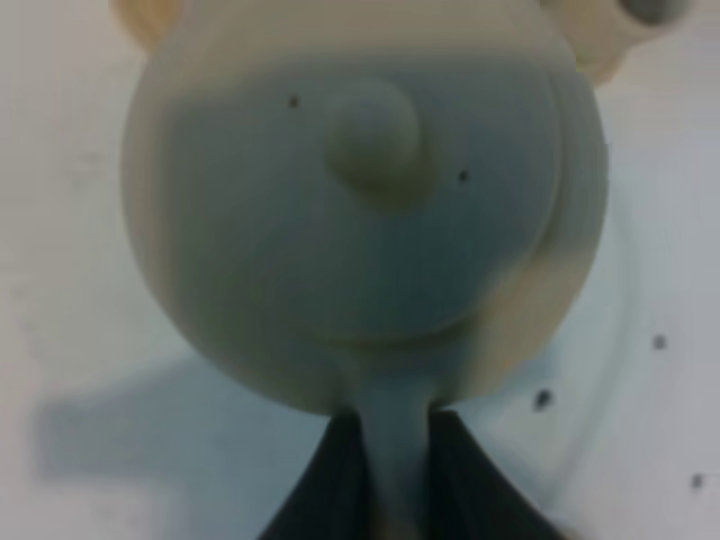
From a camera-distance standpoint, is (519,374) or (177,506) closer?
(177,506)

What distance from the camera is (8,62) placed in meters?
0.202

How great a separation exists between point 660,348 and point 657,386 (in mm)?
18

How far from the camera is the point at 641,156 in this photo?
0.321 m

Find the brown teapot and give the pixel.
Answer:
(360,225)

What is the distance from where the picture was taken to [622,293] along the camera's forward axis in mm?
316

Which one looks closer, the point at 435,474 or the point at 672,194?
the point at 435,474

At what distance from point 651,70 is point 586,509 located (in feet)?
0.668

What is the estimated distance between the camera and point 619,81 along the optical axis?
1.032ft

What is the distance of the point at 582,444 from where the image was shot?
11.99 inches

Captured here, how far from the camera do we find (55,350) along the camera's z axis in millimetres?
207

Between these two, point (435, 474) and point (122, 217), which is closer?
point (435, 474)

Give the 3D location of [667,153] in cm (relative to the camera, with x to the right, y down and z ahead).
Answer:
(14.5, -5.6, 32.9)

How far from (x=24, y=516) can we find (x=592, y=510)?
0.230 m

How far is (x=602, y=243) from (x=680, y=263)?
0.169 ft

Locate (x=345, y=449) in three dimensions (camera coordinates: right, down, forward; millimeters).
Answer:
(-3, 26, 101)

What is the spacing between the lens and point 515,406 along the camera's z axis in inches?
11.31

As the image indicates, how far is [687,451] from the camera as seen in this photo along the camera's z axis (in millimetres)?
337
